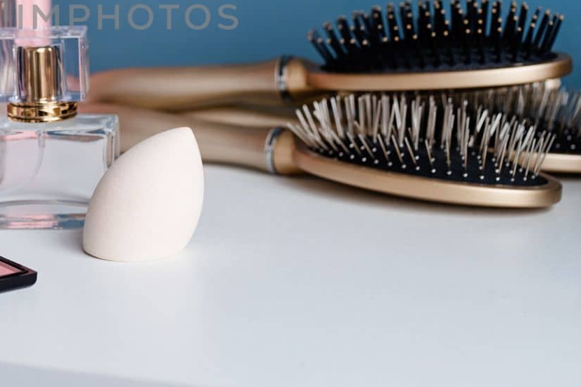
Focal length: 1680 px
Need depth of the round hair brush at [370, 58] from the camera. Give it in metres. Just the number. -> 0.674
